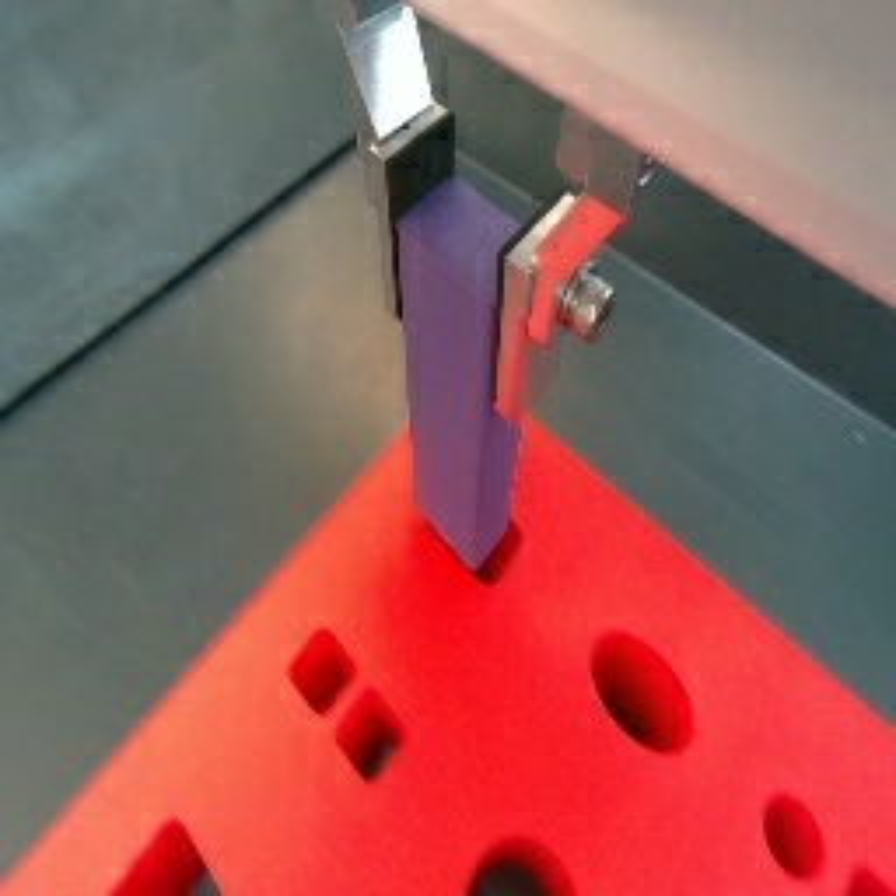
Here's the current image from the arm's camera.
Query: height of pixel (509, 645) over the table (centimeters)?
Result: 5
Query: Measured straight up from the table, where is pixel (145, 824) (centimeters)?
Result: 5
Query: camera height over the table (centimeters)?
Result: 24
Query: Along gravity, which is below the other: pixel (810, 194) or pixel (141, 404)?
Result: pixel (141, 404)
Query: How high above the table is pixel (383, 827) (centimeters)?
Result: 5
